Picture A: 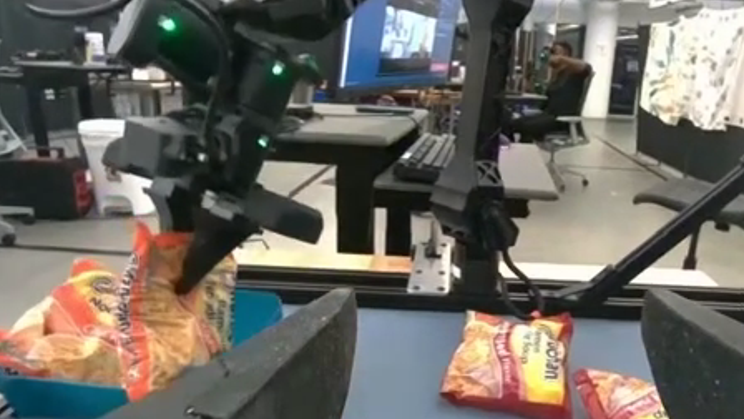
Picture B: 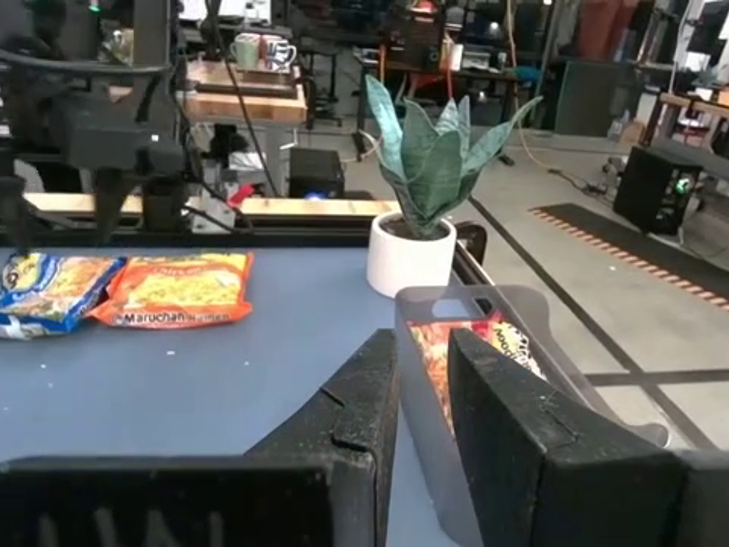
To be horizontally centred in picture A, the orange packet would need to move left.
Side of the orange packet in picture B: left.
